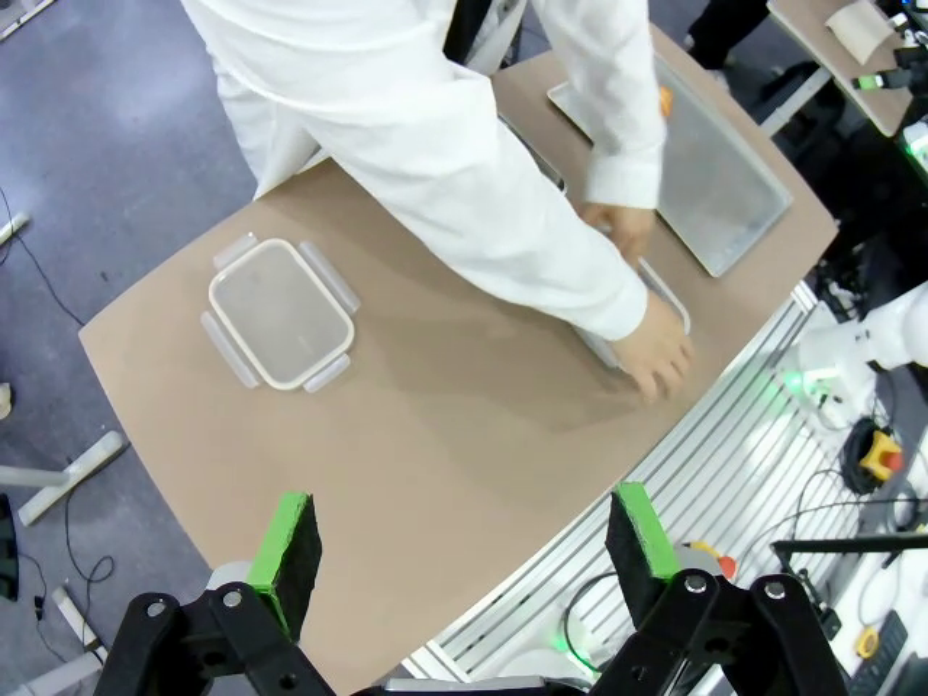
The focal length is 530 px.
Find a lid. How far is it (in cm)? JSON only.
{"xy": [276, 308], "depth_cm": 61.6}
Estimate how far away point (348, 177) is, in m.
0.68
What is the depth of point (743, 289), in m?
0.76
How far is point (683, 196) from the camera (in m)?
0.77
